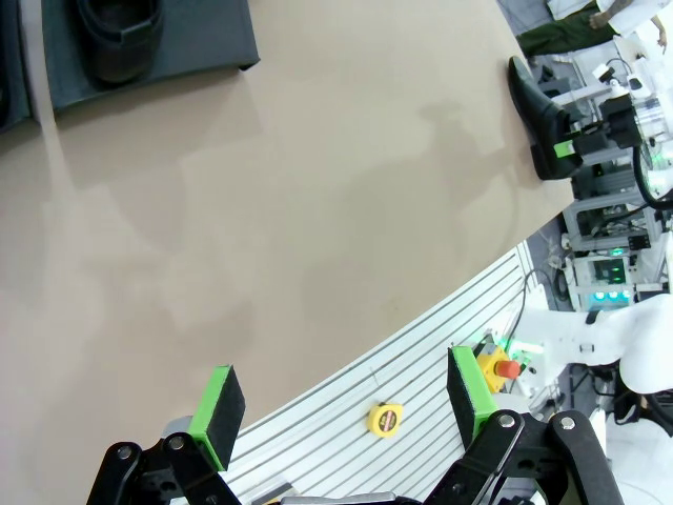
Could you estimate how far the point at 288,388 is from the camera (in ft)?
1.351

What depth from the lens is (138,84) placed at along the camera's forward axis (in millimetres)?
291

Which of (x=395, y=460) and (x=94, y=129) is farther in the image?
(x=395, y=460)

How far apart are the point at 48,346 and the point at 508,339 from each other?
0.833 meters

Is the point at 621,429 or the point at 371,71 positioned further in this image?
the point at 621,429

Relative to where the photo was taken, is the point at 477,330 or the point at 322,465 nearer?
the point at 322,465

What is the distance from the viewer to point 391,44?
1.717ft

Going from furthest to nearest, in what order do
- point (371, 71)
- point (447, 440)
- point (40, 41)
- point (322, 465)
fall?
point (447, 440) > point (322, 465) > point (371, 71) > point (40, 41)

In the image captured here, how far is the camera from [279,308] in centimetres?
41.4

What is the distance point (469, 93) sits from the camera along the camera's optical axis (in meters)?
0.607

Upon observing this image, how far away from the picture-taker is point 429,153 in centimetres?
54.3

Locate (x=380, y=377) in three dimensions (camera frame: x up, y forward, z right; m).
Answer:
(-0.204, 0.639, 0.074)

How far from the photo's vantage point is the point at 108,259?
327mm

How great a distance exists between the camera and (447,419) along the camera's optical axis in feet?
2.338

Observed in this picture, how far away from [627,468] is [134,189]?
147.86 inches

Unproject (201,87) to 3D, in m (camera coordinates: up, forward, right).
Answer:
(0.191, 0.380, -0.152)

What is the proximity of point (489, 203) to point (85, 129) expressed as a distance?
0.591 metres

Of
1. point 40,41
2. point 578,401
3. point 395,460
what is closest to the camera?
point 40,41

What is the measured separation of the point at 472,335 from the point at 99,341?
0.681 metres

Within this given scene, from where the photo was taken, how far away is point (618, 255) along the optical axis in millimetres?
2190

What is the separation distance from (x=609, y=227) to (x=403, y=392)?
247.3 cm

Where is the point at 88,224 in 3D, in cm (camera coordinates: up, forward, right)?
(3.4, 31.8, -24.2)

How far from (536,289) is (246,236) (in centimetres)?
76.9
